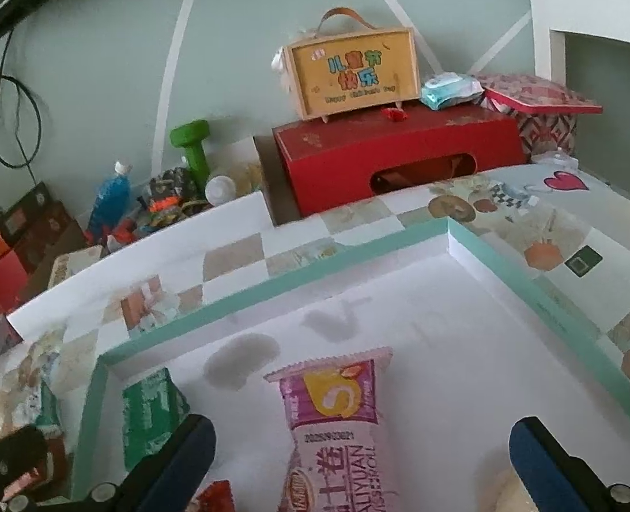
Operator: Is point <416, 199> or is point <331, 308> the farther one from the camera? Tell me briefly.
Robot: Seen from the camera, of point <416, 199> and point <331, 308> the further one is point <416, 199>.
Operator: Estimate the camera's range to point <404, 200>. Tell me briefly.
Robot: The z-distance from the camera to point <404, 200> is 33.9 cm.
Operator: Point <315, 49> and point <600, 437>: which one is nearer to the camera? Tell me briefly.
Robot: For point <315, 49> versus point <600, 437>, closer to the camera is point <600, 437>.
